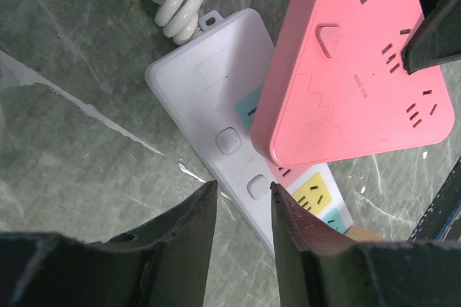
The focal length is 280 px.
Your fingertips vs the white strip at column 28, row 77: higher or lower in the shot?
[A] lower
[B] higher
[A] lower
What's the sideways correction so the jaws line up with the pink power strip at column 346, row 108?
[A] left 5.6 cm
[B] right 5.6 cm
[B] right 5.6 cm
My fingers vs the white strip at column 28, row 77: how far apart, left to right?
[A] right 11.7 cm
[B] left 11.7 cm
[B] left 11.7 cm
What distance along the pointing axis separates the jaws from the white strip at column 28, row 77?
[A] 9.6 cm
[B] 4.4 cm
[B] 4.4 cm
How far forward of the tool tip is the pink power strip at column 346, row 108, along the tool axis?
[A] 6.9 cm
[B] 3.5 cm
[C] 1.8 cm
[B] 3.5 cm
